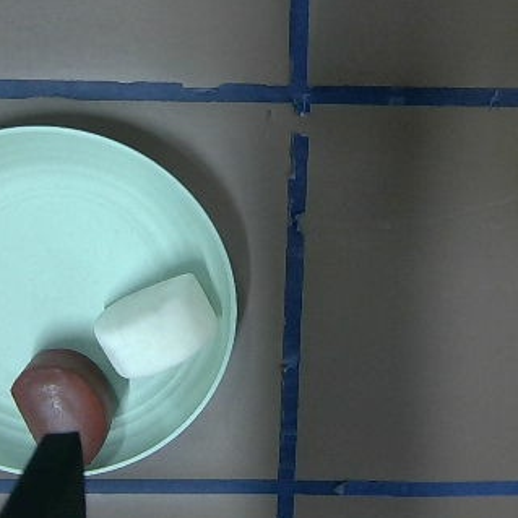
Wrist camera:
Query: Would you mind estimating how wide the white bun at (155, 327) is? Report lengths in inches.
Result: Roughly 2.3 inches
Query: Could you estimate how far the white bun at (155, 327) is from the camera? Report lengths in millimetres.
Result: Roughly 388 millimetres
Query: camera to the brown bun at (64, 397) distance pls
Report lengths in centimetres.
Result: Roughly 39.6 centimetres
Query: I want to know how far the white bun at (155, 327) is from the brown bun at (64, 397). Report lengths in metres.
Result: Roughly 0.063 metres
